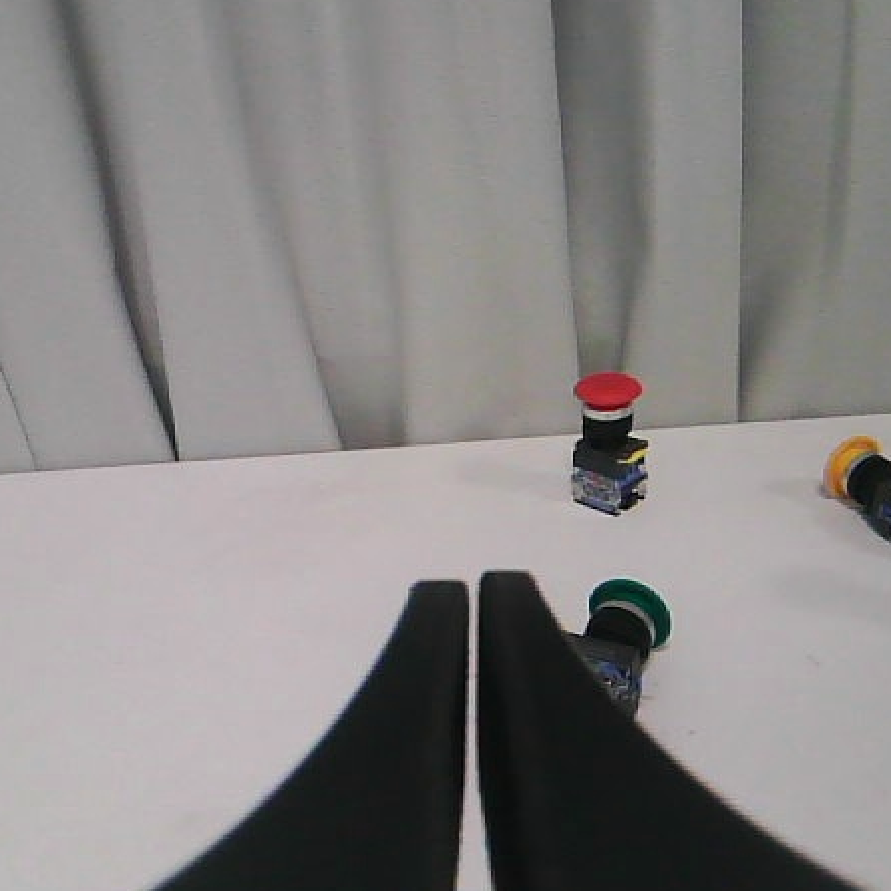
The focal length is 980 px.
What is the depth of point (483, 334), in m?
0.646
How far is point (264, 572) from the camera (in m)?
0.545
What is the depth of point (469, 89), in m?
0.571
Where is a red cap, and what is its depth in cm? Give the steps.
Pixel: (606, 391)
Edges: (576, 392), (640, 392)
Span in the image = 640 - 576 = 64 px
Physical span: about 3.6 cm
Depth = focal length * physical span / span in the image = 980 * 3.6 / 64 = 55.1 cm
